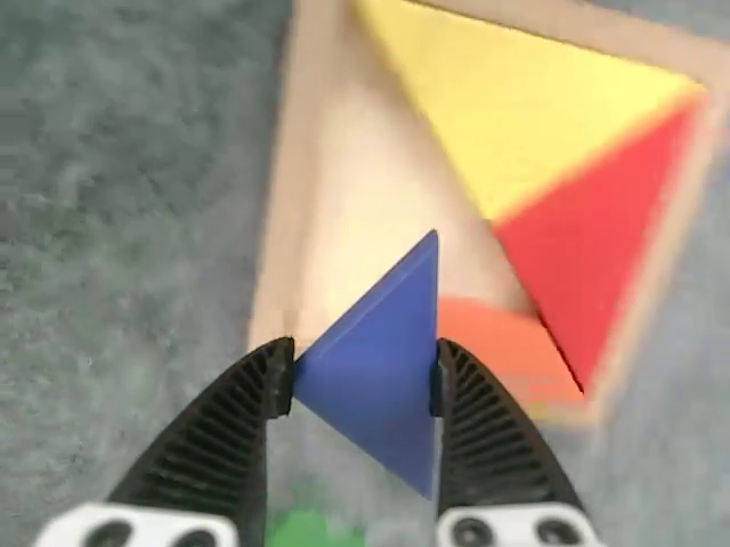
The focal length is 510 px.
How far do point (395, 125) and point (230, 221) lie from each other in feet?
0.18

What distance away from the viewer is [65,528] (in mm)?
71

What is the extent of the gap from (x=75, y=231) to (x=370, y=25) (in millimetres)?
97

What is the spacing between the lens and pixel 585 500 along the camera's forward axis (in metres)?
0.20

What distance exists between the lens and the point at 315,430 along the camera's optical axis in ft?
0.57

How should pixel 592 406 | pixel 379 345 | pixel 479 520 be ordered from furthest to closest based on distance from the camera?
pixel 592 406 > pixel 379 345 > pixel 479 520

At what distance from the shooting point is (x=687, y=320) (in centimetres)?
17.7

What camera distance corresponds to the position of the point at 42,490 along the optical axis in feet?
0.56

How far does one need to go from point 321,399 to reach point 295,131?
0.225ft

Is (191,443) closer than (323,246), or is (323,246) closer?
(191,443)

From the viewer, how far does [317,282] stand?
154 mm

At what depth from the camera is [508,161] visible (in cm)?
14.1

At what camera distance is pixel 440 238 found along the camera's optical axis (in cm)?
15.3

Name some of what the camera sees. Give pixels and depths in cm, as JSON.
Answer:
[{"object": "yellow triangle", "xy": [513, 103], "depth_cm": 13.6}, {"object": "tray", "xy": [286, 171], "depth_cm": 13.8}, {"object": "blue triangle", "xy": [382, 382], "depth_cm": 12.4}, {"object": "red triangle", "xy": [593, 228], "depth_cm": 15.1}]

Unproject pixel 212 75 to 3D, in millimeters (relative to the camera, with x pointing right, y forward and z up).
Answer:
(-43, 134, 51)

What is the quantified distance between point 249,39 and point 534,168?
0.08 metres

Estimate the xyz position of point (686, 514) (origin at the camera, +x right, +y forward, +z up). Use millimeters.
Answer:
(126, 210, -99)

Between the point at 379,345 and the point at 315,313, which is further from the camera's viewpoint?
the point at 315,313
